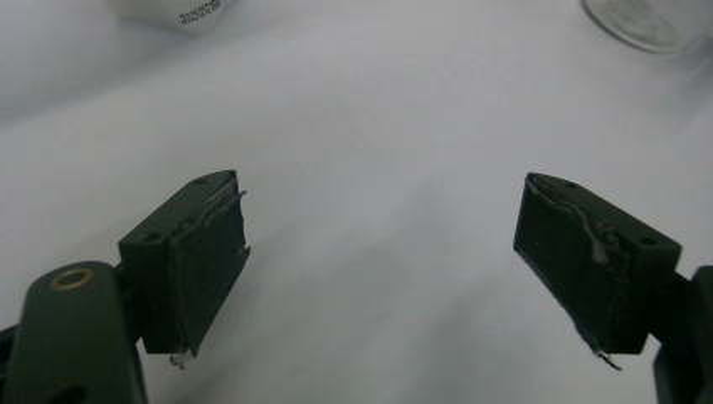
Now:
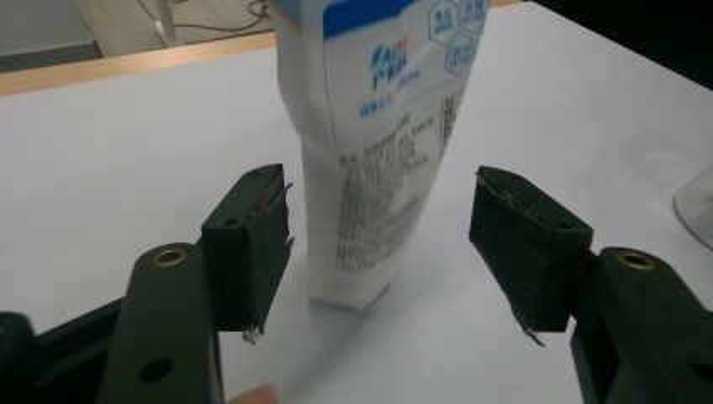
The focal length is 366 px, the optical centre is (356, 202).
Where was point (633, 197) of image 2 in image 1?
out of view
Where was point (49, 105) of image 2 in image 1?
out of view
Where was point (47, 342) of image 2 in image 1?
on the gripper
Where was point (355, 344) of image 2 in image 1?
[168, 63]
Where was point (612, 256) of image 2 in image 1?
on the gripper
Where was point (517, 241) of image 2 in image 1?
on the gripper
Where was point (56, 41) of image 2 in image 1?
out of view
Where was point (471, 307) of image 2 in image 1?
[324, 47]
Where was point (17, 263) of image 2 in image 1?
out of view
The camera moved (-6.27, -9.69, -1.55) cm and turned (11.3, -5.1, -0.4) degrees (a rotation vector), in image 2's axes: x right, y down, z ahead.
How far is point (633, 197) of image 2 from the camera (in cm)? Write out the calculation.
Match in image 1: out of view, so can't triangulate
Depth by eye ≈ 28.5 cm
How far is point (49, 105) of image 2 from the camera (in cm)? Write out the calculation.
Match in image 1: out of view, so can't triangulate
Depth by eye ≈ 25.9 cm
